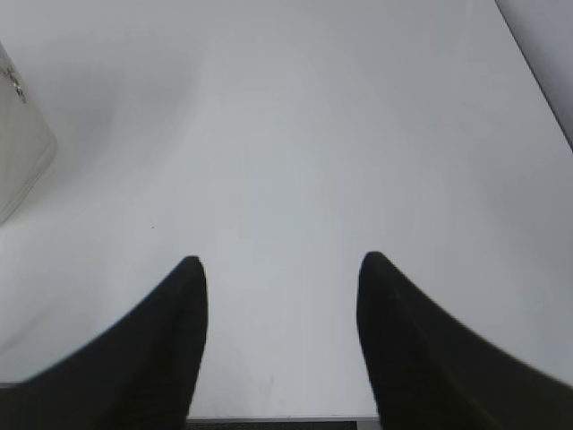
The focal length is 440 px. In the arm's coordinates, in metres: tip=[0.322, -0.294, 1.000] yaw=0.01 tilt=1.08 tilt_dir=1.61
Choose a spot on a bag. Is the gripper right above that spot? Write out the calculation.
Bag: at (27, 139)
Where the gripper would land: below the picture
Error right in the picture ≈ -0.230 m
Error up in the picture ≈ 0.230 m
Picture right, in the arm's axes = (cos(yaw), sin(yaw)) = (cos(0.01), sin(0.01)) = (1.000, 0.010)
Picture up, in the arm's axes = (-sin(yaw), cos(yaw)) = (-0.010, 1.000)
Move = error right × picture right + error up × picture up = -0.230 × (1.000, 0.010) + 0.230 × (-0.010, 1.000) = (-0.232, 0.228) m
Goal = tip + move = (0.322, -0.294) + (-0.232, 0.228) = (0.090, -0.066) m
Distance to move = √((-0.232)² + 0.228²) = 0.325 m
Lined up (within 0.02 m)? 0.325 ≥ 0.02, so no
